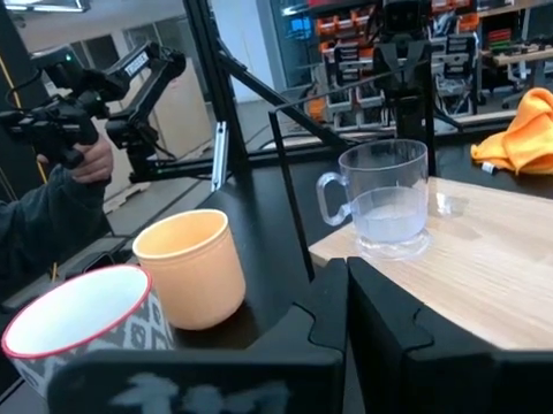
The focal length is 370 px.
> Does the handle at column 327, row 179 sit farther than 1 cm from the gripper's aim axis?
yes
> Keeping the cup where it is, which way must the handle be moved to reach it, right or left?
left
> The cup won't move. To reach it, does the handle go up or down in the image?
down
